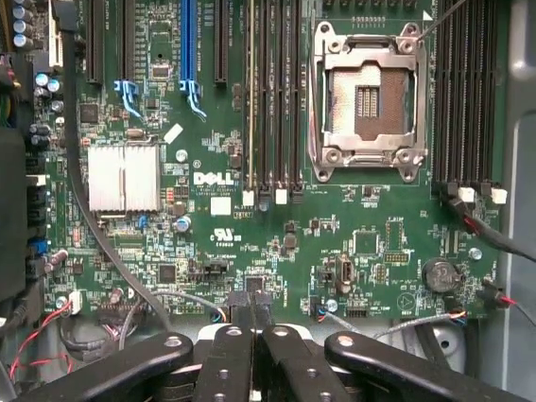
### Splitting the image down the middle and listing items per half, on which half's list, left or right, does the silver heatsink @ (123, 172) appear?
left

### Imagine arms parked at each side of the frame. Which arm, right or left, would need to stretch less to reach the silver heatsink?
left

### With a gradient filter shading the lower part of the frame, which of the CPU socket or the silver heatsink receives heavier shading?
the silver heatsink

